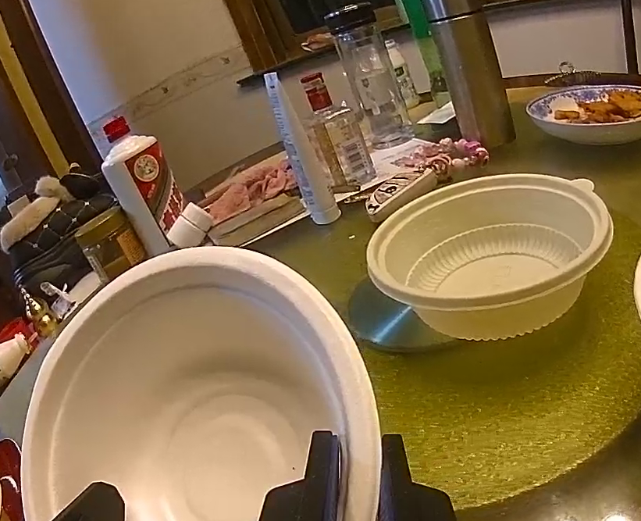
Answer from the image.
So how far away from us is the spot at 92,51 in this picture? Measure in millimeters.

1769 mm

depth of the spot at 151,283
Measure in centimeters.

16.1 cm

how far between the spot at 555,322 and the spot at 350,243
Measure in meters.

0.215 m

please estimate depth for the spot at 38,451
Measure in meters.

0.145 m

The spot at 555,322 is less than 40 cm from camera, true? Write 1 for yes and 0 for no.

1

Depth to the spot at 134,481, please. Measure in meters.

0.165 m

